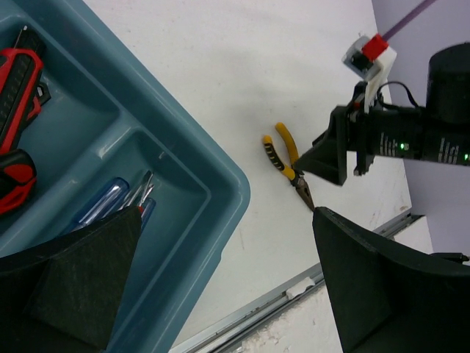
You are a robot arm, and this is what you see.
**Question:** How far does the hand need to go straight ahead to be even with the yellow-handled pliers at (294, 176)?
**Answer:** 8.5 inches

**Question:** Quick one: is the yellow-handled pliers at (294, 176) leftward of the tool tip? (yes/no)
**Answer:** no

